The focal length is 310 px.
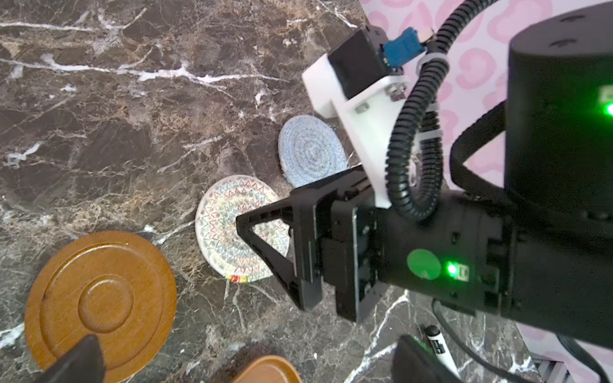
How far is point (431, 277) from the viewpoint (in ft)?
0.559

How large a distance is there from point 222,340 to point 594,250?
0.833ft

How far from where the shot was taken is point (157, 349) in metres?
0.233

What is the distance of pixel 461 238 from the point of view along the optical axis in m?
0.161

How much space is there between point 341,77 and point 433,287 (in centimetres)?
11.2

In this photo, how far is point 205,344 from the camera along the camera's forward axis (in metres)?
0.268

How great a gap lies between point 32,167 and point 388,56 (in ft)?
0.902

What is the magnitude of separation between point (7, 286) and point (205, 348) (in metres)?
0.163

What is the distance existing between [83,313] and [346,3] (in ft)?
1.861

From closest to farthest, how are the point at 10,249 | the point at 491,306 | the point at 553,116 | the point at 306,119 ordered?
the point at 553,116 < the point at 491,306 < the point at 10,249 < the point at 306,119

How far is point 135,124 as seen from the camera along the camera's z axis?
0.273 m

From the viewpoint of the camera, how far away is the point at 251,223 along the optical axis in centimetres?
21.8

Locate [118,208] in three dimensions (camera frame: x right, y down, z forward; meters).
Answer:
(-0.169, 0.014, 0.248)

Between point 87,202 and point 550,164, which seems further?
point 87,202

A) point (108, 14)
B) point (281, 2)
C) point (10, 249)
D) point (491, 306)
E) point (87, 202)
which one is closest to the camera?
point (491, 306)

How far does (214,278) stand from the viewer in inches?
11.27

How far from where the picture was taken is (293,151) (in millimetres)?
376

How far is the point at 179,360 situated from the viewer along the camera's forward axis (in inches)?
9.89

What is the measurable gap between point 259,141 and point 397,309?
26.0 cm

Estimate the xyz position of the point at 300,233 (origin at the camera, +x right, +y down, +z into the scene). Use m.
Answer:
(-0.005, 0.021, 0.173)

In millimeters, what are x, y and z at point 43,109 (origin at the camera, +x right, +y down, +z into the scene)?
(-232, -68, 228)

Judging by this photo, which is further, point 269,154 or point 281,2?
point 281,2

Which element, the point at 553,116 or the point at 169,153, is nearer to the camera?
the point at 553,116
